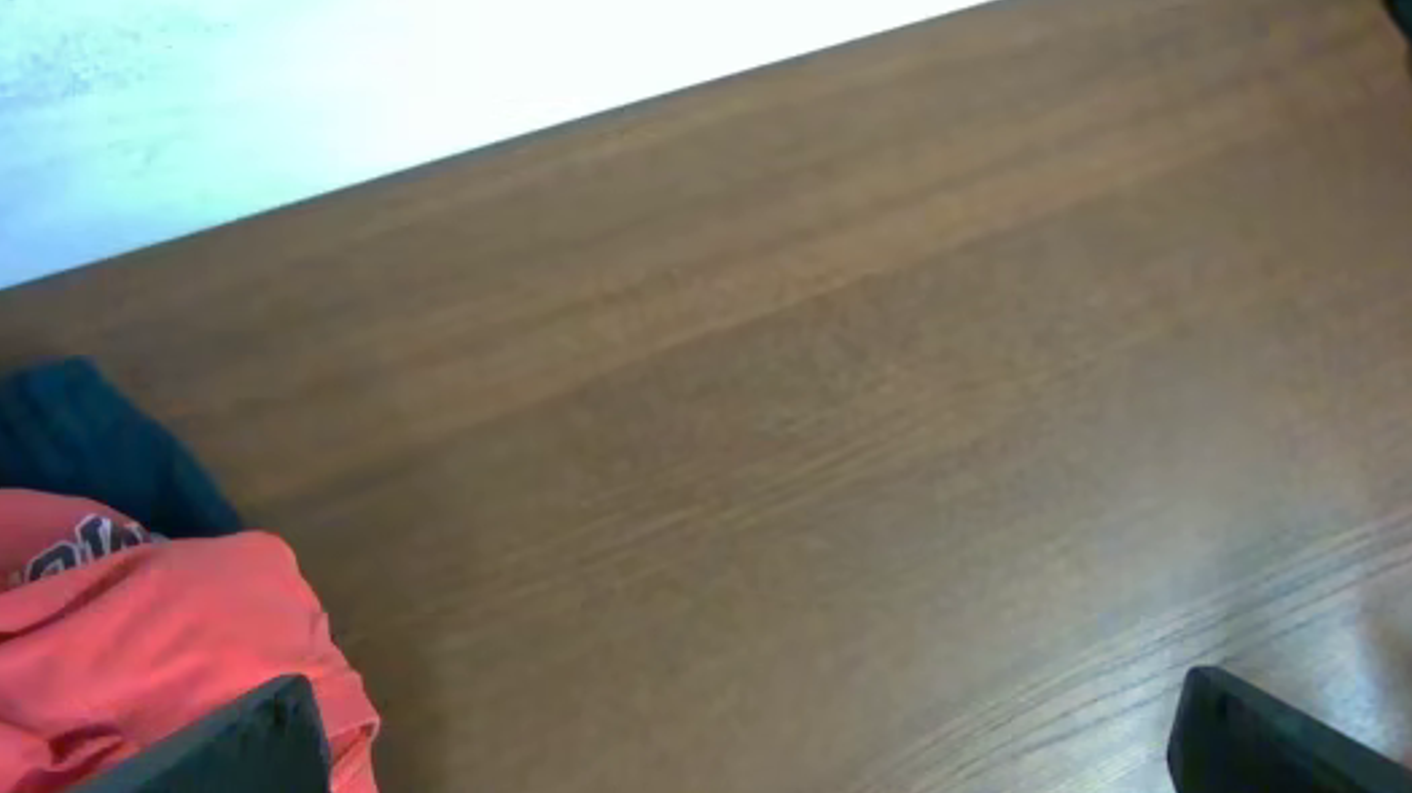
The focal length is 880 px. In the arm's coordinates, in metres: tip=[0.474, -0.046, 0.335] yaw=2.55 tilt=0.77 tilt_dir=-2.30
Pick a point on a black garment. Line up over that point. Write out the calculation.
Black garment: at (44, 434)
Where the gripper would land: (658, 694)
Gap right in the image ~ -0.266 m
Gap up in the image ~ 0.103 m
Image right, in the arm's axes = (cos(yaw), sin(yaw)) = (cos(2.55), sin(2.55)) = (-0.830, 0.558)
Image up, in the arm's axes = (-sin(yaw), cos(yaw)) = (-0.558, -0.830)
Move = gap right * image right + gap up * image up = -0.266 * (-0.830, 0.558) + 0.103 * (-0.558, -0.830) = (0.163, -0.234) m
Goal = tip + move = (0.474, -0.046) + (0.163, -0.234) = (0.637, -0.280) m
Distance to move = sqrt(0.163**2 + (-0.234)**2) = 0.285 m
Lined up to begin with (within 0.02 m)? 0.285 >= 0.02, so no
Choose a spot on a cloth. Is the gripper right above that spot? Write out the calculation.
Cloth: at (87, 627)
Where the gripper would land: (658, 694)
Gap right in the image ~ -0.196 m
Gap up in the image ~ 0.020 m
Image right, in the arm's axes = (cos(yaw), sin(yaw)) = (cos(2.55), sin(2.55)) = (-0.830, 0.558)
Image up, in the arm's axes = (-sin(yaw), cos(yaw)) = (-0.558, -0.830)
Move = gap right * image right + gap up * image up = -0.196 * (-0.830, 0.558) + 0.020 * (-0.558, -0.830) = (0.152, -0.126) m
Goal = tip + move = (0.474, -0.046) + (0.152, -0.126) = (0.626, -0.172) m
Distance to move = sqrt(0.152**2 + (-0.126)**2) = 0.197 m
Lined up (within 0.02 m)? 0.197 >= 0.02, so no
